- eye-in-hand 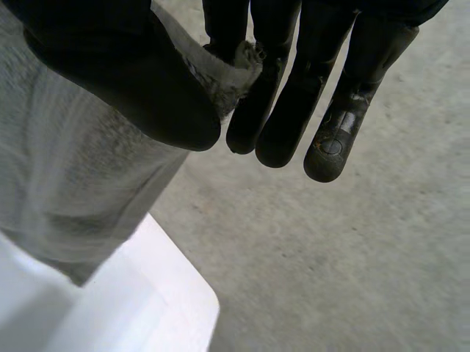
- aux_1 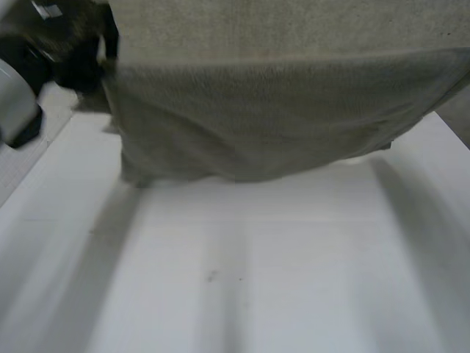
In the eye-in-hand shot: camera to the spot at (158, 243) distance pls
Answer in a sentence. From where the picture was taken, the spot at (158, 243) is about 700 millimetres away.
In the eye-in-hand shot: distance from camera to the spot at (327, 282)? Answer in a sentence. By my estimate, the spot at (327, 282) is 710 millimetres from the camera.
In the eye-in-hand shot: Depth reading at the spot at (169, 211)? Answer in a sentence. From where the picture was taken, the spot at (169, 211) is about 750 millimetres away.
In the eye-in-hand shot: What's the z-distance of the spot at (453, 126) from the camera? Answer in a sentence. The distance between the camera and the spot at (453, 126) comes out to 581 millimetres.
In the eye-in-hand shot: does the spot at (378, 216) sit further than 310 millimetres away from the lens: yes
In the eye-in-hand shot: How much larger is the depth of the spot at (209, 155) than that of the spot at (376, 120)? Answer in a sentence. How much farther the spot at (209, 155) is than the spot at (376, 120) from the camera: 94 millimetres.
